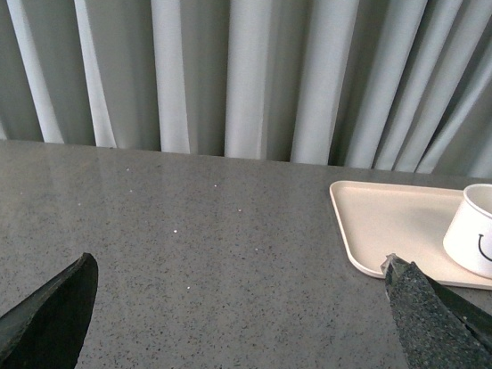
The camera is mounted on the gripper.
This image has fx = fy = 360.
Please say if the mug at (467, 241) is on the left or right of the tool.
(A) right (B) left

(A)

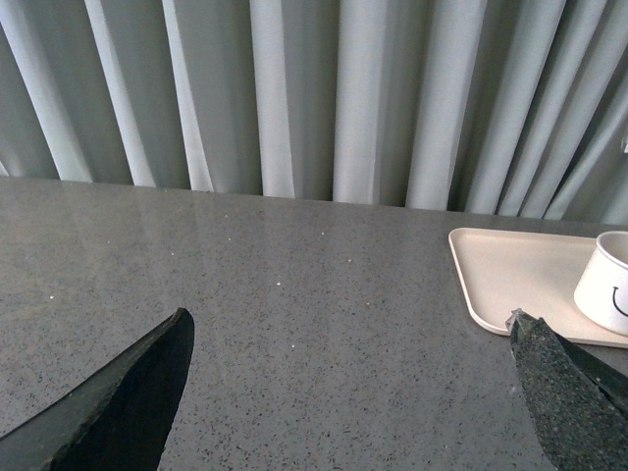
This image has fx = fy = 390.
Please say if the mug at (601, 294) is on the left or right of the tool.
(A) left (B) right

(B)

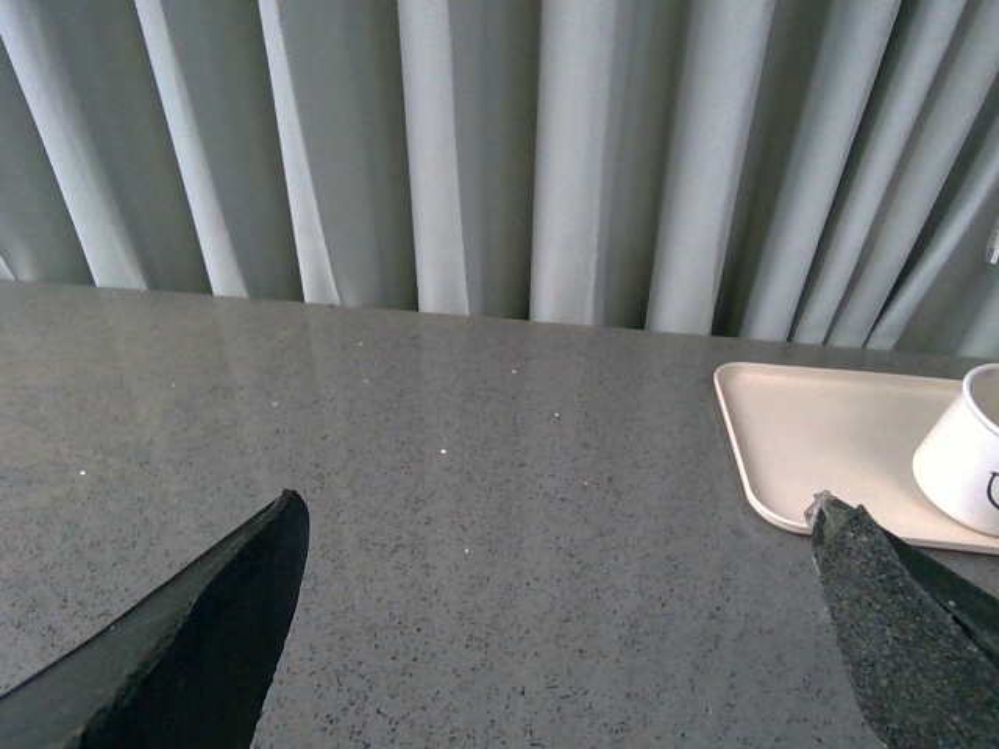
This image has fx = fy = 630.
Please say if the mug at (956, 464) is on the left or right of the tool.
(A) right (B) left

(A)

